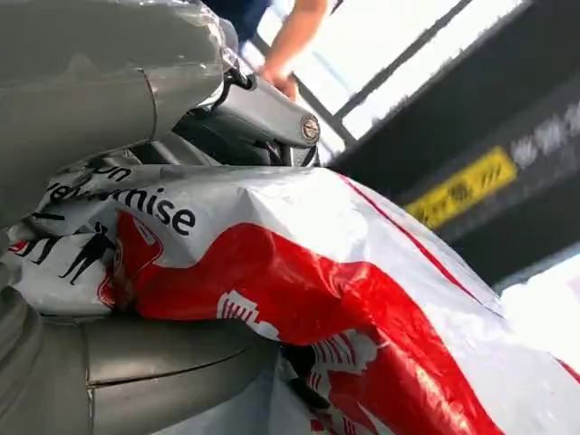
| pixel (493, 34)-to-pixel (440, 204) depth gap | 5.0 cm. |
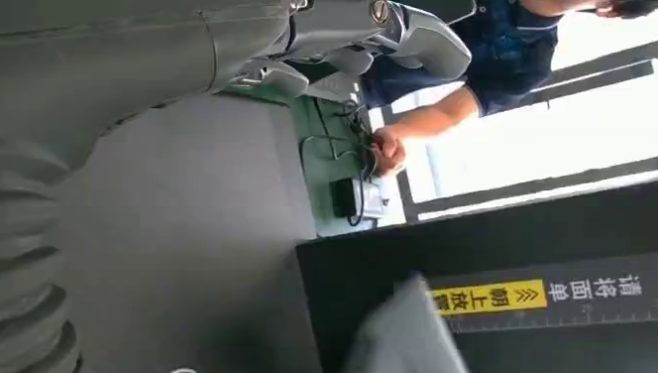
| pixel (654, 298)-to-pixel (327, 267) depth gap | 11.9 cm. |
